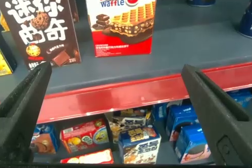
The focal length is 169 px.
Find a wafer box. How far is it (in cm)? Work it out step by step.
Pixel: (121, 17)
Endpoints: (89, 20), (154, 20)
Apparent span = 154 - 89 = 65 px
Real span: about 9.8 cm
Depth = focal length * real span / apparent span = 169 * 9.8 / 65 = 25.5 cm
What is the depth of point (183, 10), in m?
0.439
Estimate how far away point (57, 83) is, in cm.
25.0
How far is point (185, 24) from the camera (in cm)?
37.5
